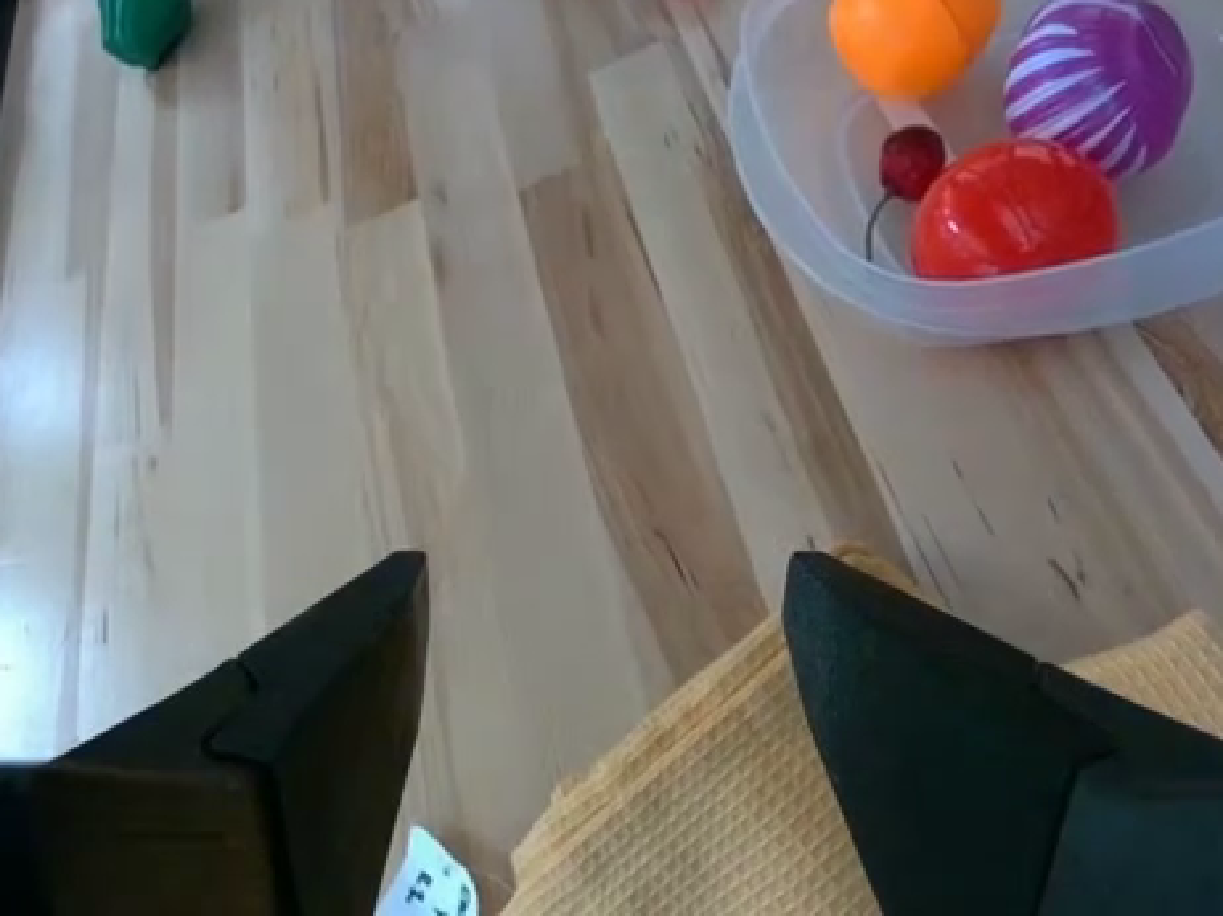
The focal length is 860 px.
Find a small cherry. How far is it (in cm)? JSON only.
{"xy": [914, 149], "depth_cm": 29.0}
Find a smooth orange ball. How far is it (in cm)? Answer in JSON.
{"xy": [914, 14], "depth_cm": 27.8}
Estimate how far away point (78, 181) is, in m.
0.497
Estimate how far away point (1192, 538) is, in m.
0.237
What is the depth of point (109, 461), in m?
0.392
